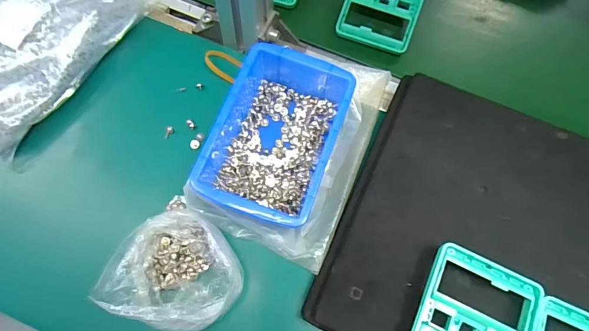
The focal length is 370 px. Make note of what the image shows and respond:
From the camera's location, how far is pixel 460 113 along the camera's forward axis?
0.346 metres

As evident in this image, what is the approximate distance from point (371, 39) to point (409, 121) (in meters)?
0.115

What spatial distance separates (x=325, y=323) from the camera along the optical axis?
28.3cm

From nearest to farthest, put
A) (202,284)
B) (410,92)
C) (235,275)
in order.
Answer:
(235,275) → (202,284) → (410,92)

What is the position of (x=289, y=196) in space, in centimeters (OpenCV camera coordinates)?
(-0.4, 2.8, 32.8)

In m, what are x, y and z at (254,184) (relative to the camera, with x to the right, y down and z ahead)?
(-0.036, 0.017, 0.329)

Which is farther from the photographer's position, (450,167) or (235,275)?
(450,167)

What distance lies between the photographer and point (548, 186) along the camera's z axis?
0.329 meters

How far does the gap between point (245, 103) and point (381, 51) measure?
0.167 metres

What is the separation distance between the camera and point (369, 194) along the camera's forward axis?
31.8 cm

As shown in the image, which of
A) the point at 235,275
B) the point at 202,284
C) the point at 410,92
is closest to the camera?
the point at 235,275

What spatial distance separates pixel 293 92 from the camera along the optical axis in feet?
1.197

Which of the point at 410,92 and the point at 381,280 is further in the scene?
the point at 410,92

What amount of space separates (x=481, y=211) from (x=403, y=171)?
0.075m

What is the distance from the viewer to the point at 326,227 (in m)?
0.323

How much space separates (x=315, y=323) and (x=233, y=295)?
0.068 metres

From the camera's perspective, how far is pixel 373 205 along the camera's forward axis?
1.024ft

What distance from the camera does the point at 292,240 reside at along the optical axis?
31.9cm

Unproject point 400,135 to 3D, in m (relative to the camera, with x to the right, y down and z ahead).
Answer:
(0.096, -0.028, 0.336)

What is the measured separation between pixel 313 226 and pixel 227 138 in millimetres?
112

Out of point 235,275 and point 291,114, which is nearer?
point 235,275

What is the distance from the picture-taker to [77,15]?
0.348m

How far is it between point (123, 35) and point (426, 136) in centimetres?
31.4
